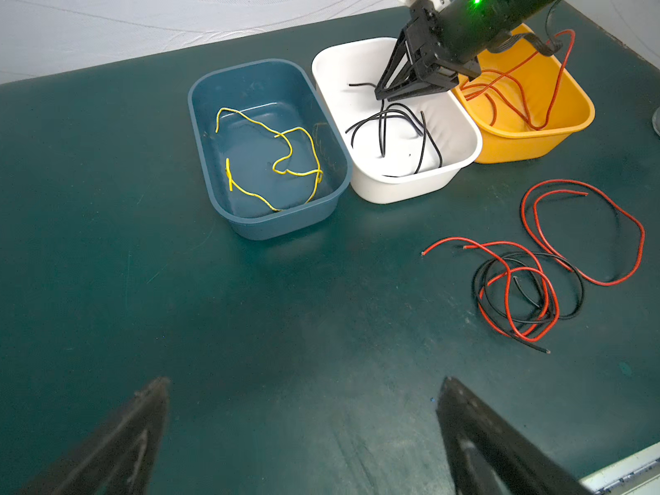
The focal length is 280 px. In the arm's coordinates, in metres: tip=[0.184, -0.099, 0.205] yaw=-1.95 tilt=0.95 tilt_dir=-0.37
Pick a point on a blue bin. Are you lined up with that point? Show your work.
Blue bin: pixel (268, 88)
Spot straight below the gripper: (300, 397)
Error right in the image ≈ -0.044 m
Error up in the image ≈ 0.392 m
Image right, in the arm's axes = (cos(yaw), sin(yaw)) = (cos(-1.95), sin(-1.95)) = (-0.370, -0.929)
Image up, in the arm's axes = (-sin(yaw), cos(yaw)) = (0.929, -0.370)
Move = error right × image right + error up × image up = -0.044 × (-0.370, -0.929) + 0.392 × (0.929, -0.370) = (0.380, -0.104) m
New position = tip + move = (0.184, -0.099) + (0.380, -0.104) = (0.564, -0.203) m
Length of the move = √(0.380² + (-0.104)²) = 0.394 m
Lined up (within 0.02 m)? 0.394 ≥ 0.02, so no
